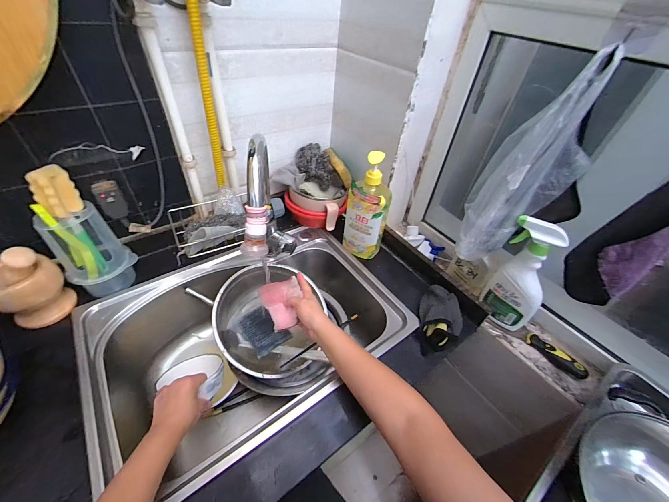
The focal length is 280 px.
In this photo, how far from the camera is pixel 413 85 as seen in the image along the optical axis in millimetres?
557

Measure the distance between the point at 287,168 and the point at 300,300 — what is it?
0.407m

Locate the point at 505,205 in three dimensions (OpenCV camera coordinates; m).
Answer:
(0.312, -0.083, 0.516)

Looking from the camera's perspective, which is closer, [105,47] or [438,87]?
[105,47]

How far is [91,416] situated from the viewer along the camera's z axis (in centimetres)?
44.0

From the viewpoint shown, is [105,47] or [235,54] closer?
[105,47]

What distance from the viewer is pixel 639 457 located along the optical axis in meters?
0.426

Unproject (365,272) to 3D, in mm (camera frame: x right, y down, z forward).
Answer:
(75, 53, 697)

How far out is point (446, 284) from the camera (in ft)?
2.115

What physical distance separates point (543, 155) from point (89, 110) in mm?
770

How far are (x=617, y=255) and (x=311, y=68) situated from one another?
2.356 feet

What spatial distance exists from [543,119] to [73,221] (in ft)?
2.699

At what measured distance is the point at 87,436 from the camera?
418 millimetres

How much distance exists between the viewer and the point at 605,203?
0.512m

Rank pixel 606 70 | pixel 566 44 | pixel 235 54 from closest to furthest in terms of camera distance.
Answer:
pixel 606 70, pixel 566 44, pixel 235 54

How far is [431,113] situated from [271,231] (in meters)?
0.457

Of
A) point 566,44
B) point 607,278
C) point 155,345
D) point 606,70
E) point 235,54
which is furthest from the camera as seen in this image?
point 155,345

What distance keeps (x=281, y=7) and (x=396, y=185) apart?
458mm

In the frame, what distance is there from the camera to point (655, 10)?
35.6cm

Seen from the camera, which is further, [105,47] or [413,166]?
[413,166]

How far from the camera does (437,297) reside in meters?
0.613

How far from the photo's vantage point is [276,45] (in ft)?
1.993

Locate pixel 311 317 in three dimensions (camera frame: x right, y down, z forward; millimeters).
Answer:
(-40, 118, 508)
